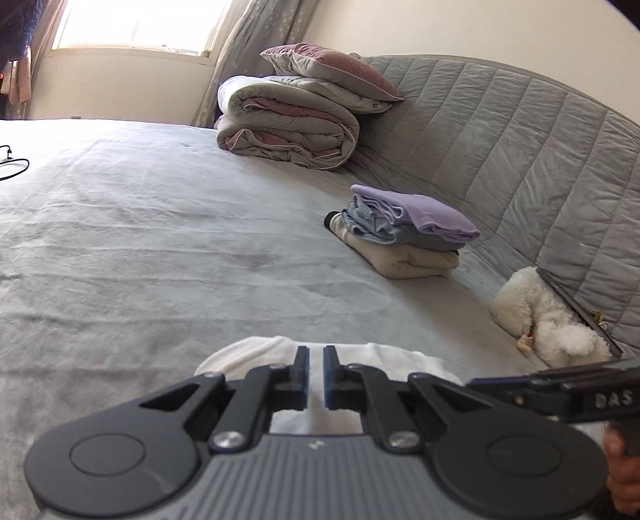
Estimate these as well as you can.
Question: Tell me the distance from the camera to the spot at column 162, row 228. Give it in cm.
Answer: 34.6

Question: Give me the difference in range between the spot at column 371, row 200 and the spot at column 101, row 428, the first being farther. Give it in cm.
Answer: 38.4

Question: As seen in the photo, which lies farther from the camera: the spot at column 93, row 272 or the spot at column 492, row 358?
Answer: spot at column 492, row 358

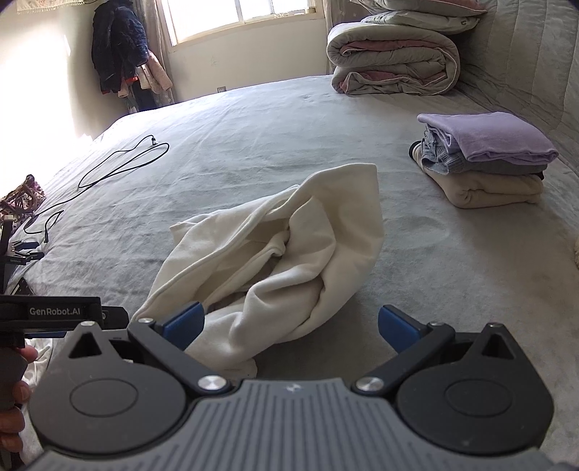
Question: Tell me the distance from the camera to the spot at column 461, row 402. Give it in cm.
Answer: 4.3

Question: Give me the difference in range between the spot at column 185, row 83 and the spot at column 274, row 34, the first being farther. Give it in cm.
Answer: 28.8

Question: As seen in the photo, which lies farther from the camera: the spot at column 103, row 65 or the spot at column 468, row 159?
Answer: spot at column 103, row 65

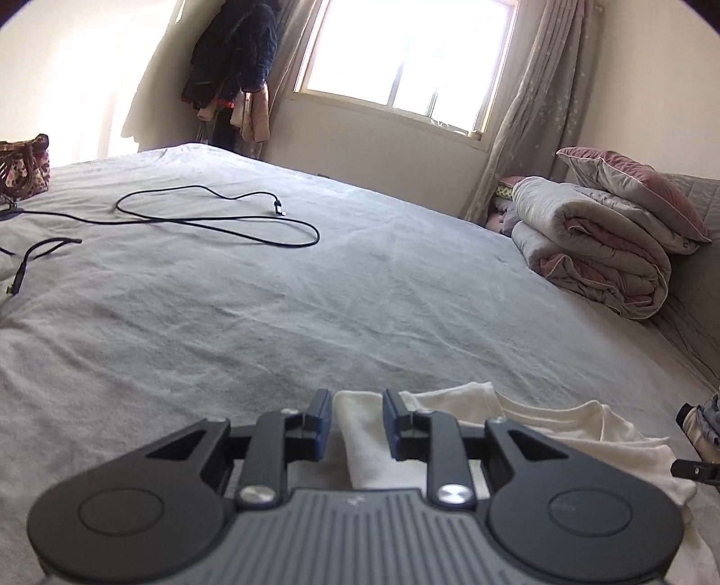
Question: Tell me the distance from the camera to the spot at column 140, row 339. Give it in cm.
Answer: 21.2

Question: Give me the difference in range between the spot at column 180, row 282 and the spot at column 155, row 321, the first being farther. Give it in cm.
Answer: 5.8

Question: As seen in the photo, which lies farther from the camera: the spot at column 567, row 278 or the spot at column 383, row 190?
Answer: spot at column 383, row 190

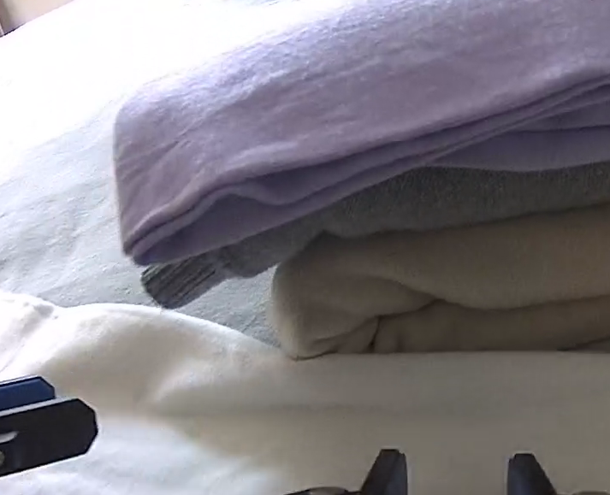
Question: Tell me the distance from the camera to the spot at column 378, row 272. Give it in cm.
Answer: 18.5

